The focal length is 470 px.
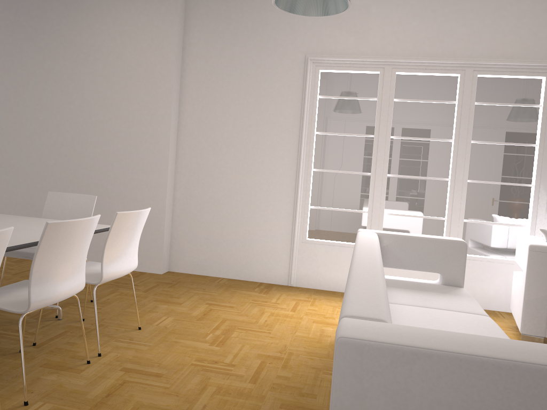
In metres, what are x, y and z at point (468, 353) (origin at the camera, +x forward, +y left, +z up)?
(1.17, -0.48, -0.39)

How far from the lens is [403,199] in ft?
16.4

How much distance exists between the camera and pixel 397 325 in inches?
52.9

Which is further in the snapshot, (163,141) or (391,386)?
(163,141)

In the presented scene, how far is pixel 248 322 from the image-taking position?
389 cm

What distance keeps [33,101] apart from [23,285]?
11.5 ft

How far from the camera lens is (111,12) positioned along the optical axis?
534cm

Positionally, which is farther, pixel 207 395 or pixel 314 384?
pixel 314 384

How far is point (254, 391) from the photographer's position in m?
2.69

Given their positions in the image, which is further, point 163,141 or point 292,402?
point 163,141

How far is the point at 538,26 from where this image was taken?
15.3 feet

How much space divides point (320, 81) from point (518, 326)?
3.02 m

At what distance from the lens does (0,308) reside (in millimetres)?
2422

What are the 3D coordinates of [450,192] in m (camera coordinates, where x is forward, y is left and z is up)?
(4.88, -1.82, 0.02)

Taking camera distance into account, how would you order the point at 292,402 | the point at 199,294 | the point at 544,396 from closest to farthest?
the point at 544,396 < the point at 292,402 < the point at 199,294

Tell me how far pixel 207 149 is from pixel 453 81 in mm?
2727

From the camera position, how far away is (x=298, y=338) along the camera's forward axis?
3.61m

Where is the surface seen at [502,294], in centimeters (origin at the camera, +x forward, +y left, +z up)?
(481, -232, -101)

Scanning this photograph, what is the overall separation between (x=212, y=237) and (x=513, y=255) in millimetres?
3191

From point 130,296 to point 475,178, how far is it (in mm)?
3615

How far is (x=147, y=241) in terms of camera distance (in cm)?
536

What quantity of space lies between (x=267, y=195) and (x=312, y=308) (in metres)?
1.40

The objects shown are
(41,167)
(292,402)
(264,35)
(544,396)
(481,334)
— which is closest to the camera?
(544,396)
